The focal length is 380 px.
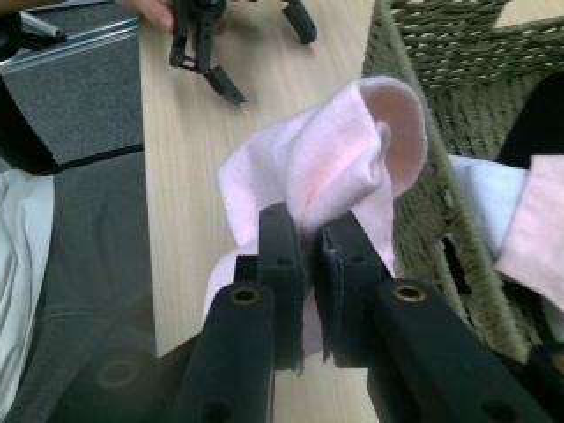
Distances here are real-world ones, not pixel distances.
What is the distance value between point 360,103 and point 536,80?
1.049 ft

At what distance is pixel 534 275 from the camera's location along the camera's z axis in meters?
0.246

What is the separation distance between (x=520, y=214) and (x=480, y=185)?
0.104ft

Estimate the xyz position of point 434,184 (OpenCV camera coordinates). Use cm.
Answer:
(7.9, -1.4, 20.3)

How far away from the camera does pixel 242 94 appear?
1.200 feet

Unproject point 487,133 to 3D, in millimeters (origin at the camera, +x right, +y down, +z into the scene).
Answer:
(168, -65, 319)

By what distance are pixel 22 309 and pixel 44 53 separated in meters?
1.329

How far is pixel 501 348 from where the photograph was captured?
0.167 metres

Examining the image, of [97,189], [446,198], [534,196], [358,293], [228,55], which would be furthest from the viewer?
[97,189]

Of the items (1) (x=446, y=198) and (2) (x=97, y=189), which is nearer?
(1) (x=446, y=198)

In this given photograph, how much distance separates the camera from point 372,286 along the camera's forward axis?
79 mm

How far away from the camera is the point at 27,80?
129.4 centimetres

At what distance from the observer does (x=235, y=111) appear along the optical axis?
1.175 ft

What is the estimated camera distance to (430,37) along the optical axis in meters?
0.272

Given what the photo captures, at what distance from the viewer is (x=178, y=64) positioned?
0.321 metres

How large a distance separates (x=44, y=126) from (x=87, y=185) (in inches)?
39.22

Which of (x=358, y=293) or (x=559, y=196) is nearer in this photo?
(x=358, y=293)

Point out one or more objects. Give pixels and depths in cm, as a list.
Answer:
- pink sock (337, 166): 9.9 cm
